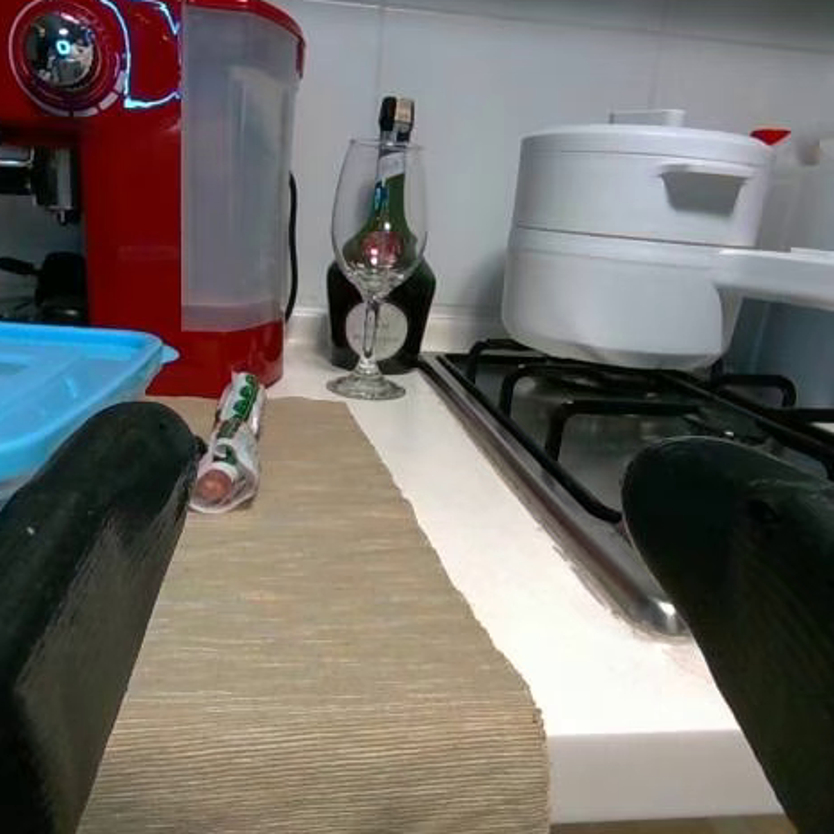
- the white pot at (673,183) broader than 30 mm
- yes
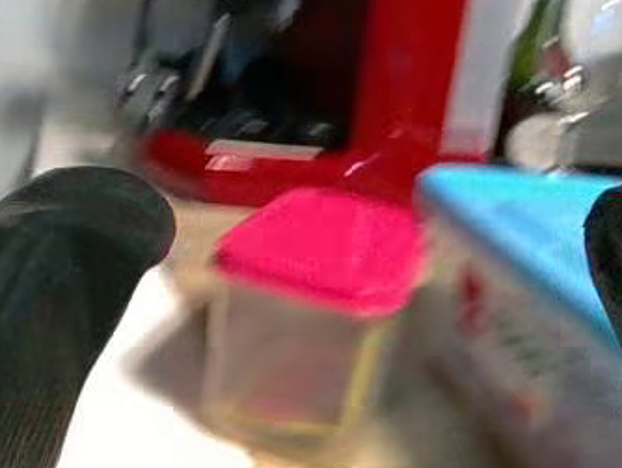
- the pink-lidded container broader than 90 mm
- no
